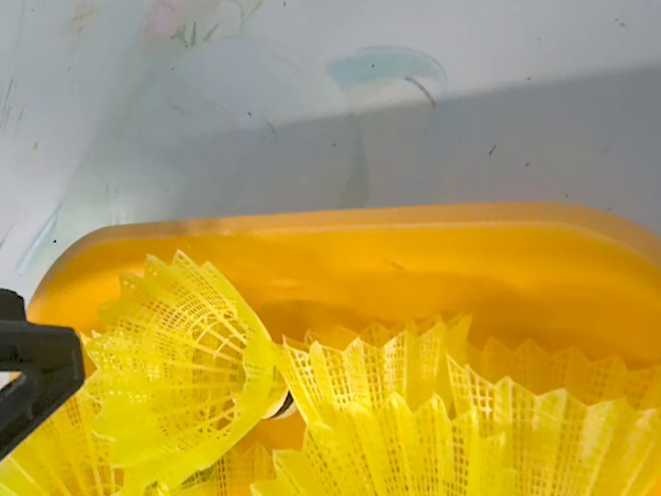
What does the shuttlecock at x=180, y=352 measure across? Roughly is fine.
6 cm

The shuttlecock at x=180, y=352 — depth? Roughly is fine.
22 cm

